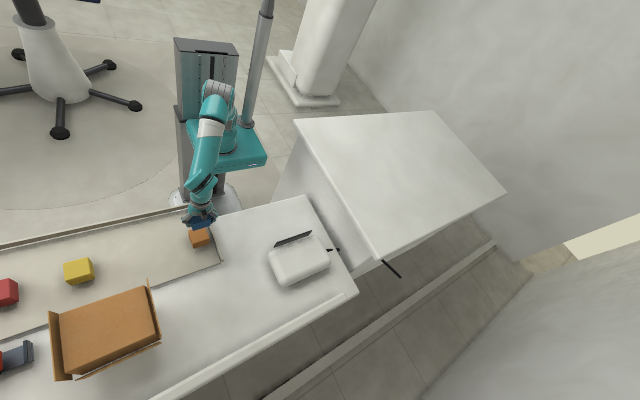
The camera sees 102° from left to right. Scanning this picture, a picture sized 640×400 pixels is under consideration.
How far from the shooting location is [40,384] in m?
0.680

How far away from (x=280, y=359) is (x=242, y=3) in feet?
15.940

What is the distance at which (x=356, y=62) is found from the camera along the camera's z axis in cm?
413.9

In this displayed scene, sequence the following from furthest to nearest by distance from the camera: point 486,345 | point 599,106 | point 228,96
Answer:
point 599,106, point 486,345, point 228,96

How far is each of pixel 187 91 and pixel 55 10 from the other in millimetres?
2860

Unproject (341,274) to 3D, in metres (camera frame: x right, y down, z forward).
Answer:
(0.098, 0.340, 1.182)

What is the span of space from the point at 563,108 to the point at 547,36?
0.655 metres

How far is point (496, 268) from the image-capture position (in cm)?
284.4

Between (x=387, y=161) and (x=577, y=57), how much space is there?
2.241 meters

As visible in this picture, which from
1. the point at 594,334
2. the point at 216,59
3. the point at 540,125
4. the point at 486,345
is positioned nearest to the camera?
the point at 216,59

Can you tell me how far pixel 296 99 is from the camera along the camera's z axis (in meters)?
3.064

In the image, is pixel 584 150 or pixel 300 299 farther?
pixel 584 150

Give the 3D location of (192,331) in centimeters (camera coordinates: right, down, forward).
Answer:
(-42.4, 43.7, 86.2)

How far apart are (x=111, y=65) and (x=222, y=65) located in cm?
207.9

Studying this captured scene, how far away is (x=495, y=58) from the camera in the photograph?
265.5cm

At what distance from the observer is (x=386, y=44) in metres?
3.631

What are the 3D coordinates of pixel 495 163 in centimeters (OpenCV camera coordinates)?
(194.2, -40.4, 286.9)

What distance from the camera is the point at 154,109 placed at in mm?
2311

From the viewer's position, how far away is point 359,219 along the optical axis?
42.07 inches

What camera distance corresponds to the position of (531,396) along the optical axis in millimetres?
1253

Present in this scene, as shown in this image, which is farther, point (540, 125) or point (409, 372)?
point (540, 125)

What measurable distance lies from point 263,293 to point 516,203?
9.703 feet

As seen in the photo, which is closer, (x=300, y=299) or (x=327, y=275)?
(x=300, y=299)
